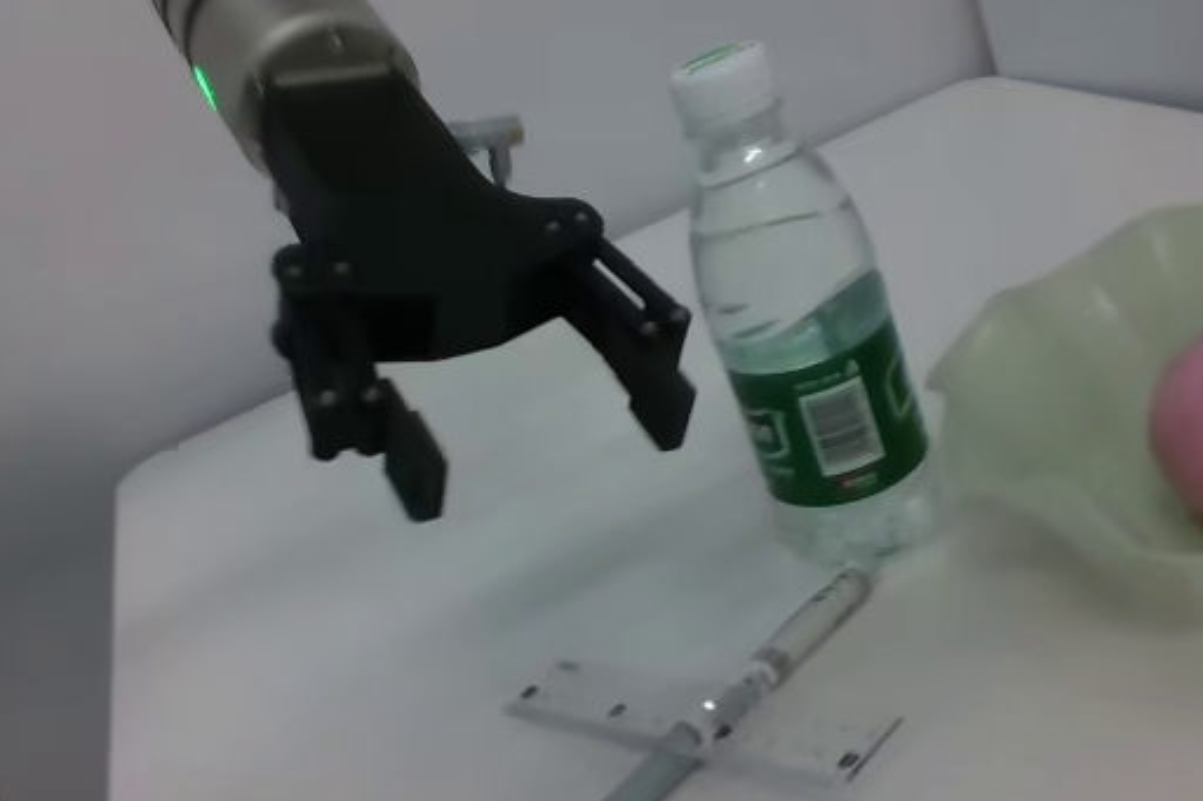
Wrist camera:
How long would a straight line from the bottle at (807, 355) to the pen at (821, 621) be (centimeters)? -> 8.6 cm
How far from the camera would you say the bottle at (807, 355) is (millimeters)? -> 450 mm
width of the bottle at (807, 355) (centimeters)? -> 5.9 cm
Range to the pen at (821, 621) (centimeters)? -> 45.8 cm
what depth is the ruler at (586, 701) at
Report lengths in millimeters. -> 471 mm
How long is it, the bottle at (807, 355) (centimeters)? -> 18.1 cm
